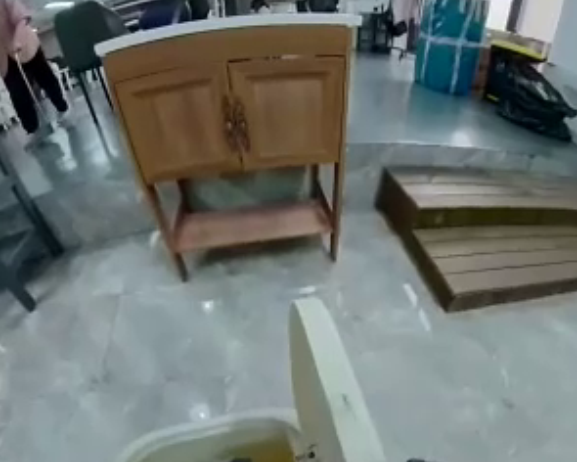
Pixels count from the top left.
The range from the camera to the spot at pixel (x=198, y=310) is 95.6 cm.
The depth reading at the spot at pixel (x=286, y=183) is 131.6 cm.
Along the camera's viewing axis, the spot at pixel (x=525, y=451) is 47.6 cm out.
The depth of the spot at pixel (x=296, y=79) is 74.1 cm.
